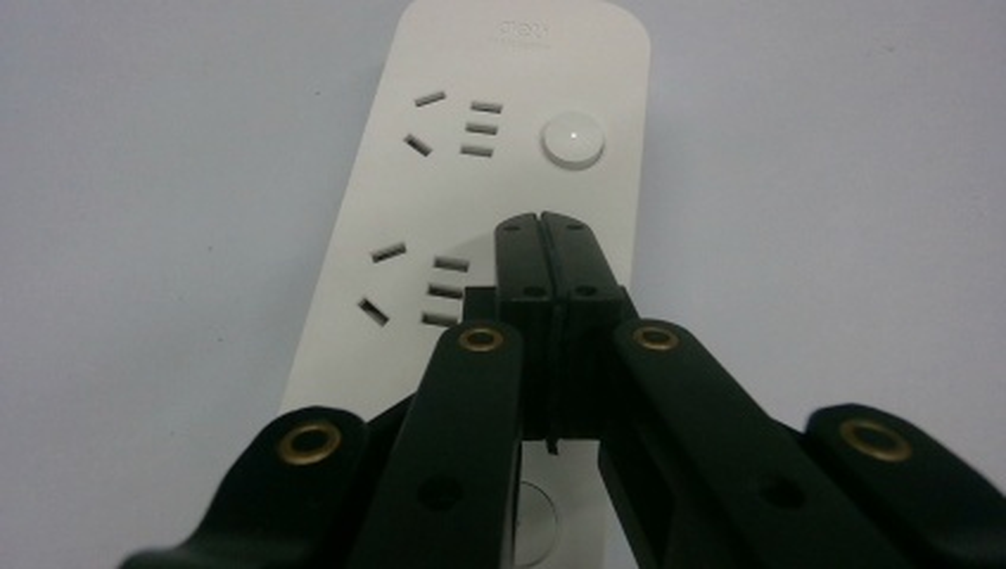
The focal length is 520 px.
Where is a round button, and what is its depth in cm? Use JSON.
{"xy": [570, 138], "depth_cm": 12.3}
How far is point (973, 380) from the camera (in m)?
0.134
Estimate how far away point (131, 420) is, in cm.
13.4
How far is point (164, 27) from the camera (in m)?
0.183
